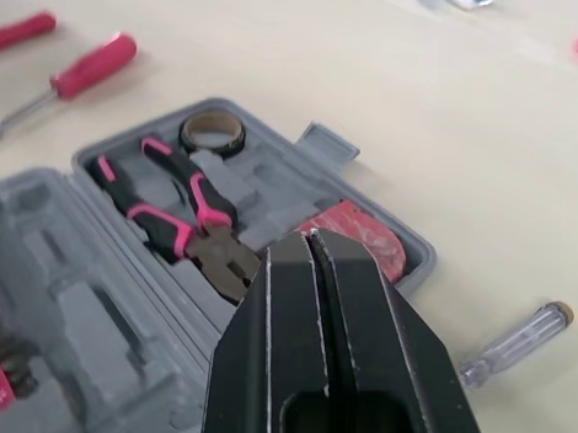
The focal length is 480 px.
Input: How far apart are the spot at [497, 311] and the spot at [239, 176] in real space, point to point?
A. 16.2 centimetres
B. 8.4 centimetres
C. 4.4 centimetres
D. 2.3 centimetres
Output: A
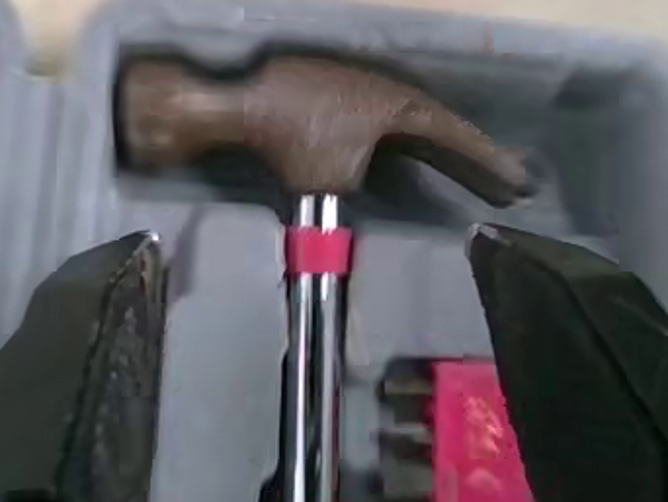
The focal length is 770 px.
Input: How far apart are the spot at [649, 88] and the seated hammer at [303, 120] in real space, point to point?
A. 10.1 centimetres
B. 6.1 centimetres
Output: B
